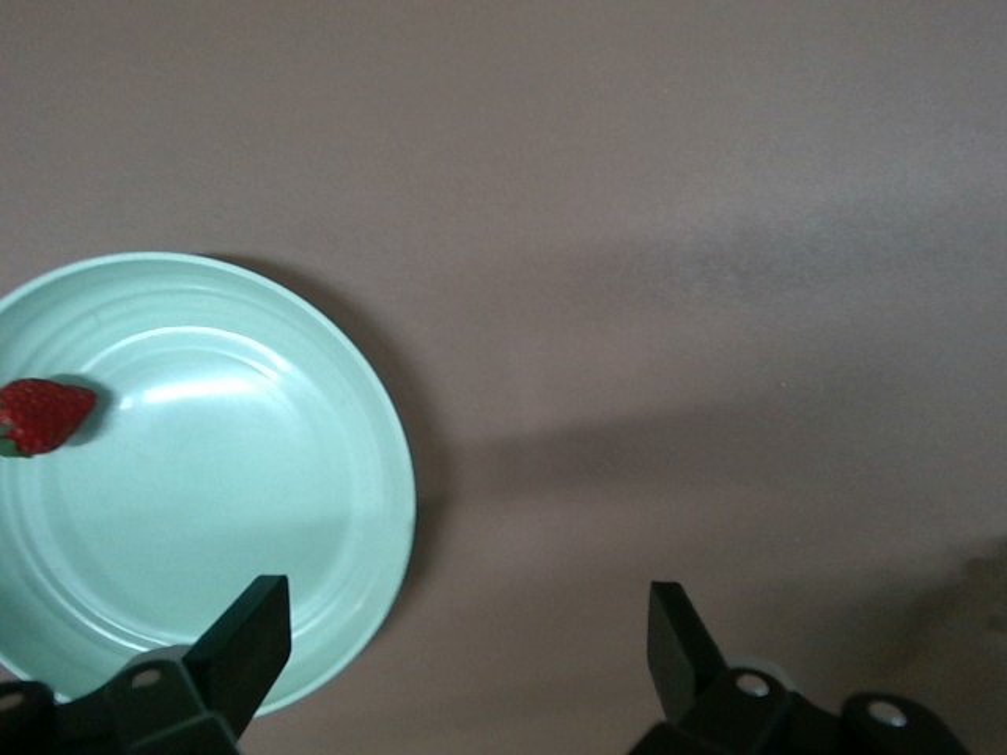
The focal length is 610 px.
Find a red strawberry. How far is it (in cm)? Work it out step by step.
Pixel: (43, 412)
Edges: (47, 379), (47, 452)
Span in pixels = 452 - 379 = 73 px
True span: about 2.9 cm
Distance = focal length * true span / span in pixels = 610 * 2.9 / 73 = 24.2 cm
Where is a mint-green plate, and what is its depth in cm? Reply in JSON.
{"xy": [239, 455], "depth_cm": 26.5}
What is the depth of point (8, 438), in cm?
23.3
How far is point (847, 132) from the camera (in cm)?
26.3
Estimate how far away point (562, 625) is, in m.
0.28
